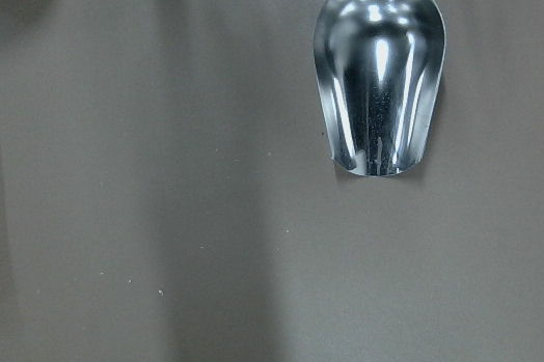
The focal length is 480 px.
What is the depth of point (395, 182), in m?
0.384
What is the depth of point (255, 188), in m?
0.388
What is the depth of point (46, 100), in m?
0.396
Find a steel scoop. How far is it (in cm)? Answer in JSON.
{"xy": [381, 90], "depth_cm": 35.7}
